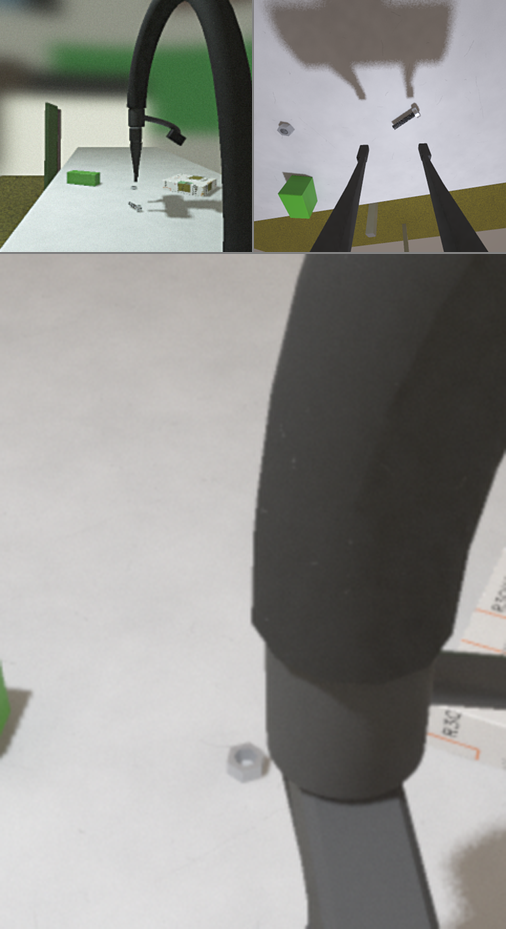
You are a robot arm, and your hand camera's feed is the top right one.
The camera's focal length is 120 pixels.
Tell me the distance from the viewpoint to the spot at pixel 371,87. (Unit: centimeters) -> About 15.4 cm.
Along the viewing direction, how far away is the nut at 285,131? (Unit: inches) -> About 7.7 in from the camera.
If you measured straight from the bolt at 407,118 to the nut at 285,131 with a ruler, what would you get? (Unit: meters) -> That's roughly 0.183 m.
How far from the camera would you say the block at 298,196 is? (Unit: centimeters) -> I'd say 23.2 cm.
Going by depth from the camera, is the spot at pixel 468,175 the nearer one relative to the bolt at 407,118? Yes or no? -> No.
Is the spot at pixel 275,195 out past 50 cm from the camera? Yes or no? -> No.
